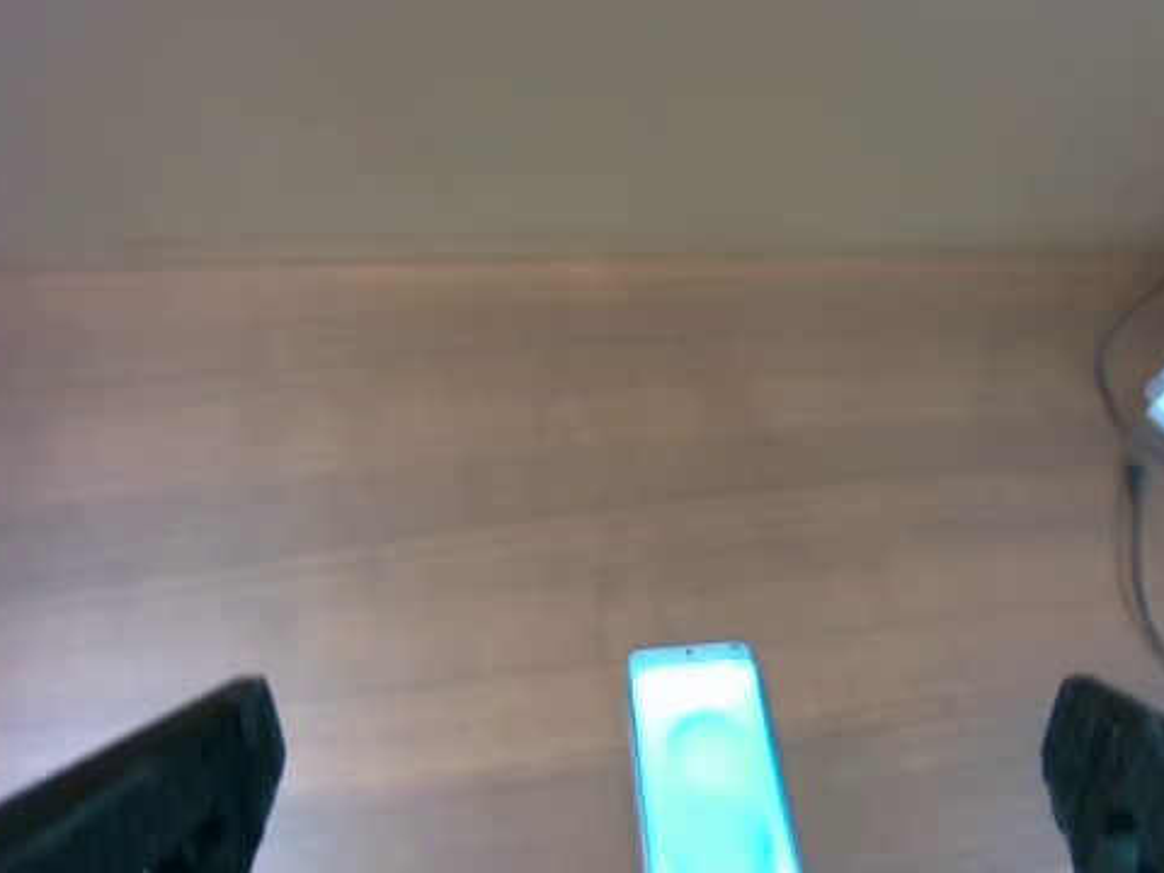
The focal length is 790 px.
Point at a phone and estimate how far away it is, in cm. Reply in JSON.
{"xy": [719, 828], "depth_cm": 36.9}
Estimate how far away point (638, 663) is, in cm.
42.0
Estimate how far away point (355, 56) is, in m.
0.475
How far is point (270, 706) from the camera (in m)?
0.093
